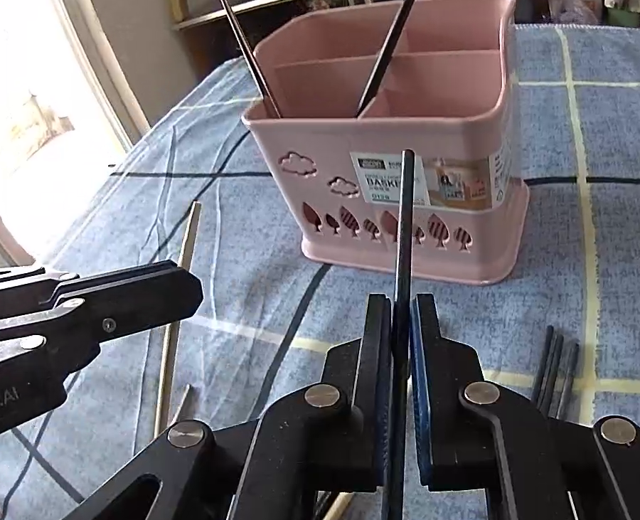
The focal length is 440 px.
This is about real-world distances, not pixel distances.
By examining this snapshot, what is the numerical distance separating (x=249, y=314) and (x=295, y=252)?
5.8 centimetres

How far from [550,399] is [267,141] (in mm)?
202

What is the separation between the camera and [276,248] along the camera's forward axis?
32.1cm

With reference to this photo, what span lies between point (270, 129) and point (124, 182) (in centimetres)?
33.8

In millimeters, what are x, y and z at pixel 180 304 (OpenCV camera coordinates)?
(-52, 17, 156)

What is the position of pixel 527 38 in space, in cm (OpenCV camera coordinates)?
(24.0, -25.9, 42.7)

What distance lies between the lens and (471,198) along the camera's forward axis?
0.667ft

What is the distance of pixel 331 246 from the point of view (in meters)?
0.291

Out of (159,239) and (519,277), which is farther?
(159,239)

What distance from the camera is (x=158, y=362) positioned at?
0.933ft

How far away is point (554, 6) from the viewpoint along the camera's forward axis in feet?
3.660

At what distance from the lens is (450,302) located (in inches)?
9.50

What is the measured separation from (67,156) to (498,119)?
136.86 inches

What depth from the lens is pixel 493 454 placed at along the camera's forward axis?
0.069 m

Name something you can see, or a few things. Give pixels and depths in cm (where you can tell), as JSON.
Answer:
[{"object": "black chopstick", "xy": [404, 212]}, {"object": "pink divided basket", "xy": [470, 233], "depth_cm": 22.3}]

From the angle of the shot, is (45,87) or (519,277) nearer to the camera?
(519,277)

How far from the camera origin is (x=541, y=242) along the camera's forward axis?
9.63 inches

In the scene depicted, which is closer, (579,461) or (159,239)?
(579,461)
